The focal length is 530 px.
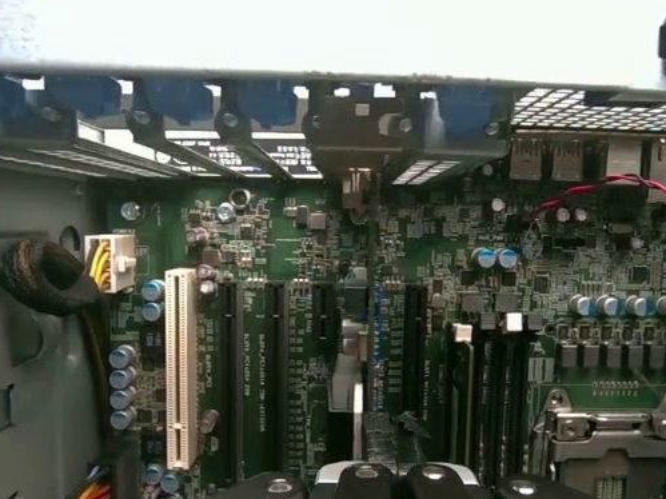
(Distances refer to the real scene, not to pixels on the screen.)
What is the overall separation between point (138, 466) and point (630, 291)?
0.235 m

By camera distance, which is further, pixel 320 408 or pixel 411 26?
pixel 320 408

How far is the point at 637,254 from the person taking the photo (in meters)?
0.231

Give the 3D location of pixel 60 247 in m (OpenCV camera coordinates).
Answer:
(-0.099, -0.001, 0.198)

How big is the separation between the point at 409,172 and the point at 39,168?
4.98 inches

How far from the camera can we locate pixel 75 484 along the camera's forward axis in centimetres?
22.0

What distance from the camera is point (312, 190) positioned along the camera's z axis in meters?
0.234

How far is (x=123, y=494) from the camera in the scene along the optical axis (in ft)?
0.728

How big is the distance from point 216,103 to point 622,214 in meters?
0.190

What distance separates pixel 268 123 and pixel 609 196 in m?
0.173

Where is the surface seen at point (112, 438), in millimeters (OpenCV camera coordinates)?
(-98, 84, 236)

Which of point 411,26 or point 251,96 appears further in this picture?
point 251,96

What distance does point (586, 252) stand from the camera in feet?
0.759

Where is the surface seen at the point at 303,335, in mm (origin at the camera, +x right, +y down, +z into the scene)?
(-13, 39, 236)

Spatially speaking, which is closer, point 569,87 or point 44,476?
point 569,87

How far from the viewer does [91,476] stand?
0.215 meters

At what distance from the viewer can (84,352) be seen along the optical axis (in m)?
0.231

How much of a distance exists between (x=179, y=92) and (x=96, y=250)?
0.122 m

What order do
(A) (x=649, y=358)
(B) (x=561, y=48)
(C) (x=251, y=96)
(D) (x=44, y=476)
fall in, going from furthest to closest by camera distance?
(A) (x=649, y=358) → (D) (x=44, y=476) → (C) (x=251, y=96) → (B) (x=561, y=48)

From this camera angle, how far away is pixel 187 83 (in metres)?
0.111

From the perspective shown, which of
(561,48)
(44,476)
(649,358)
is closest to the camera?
(561,48)

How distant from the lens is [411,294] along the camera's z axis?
0.230 metres

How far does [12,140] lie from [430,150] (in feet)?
0.322
